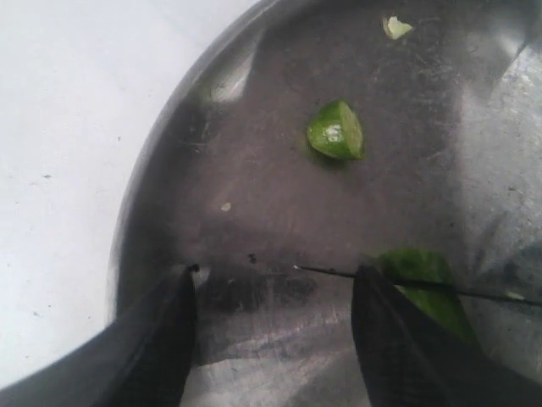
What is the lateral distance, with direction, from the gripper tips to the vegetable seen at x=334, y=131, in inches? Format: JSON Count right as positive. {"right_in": 0.8}
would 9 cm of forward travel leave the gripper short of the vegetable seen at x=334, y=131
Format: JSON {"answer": false}
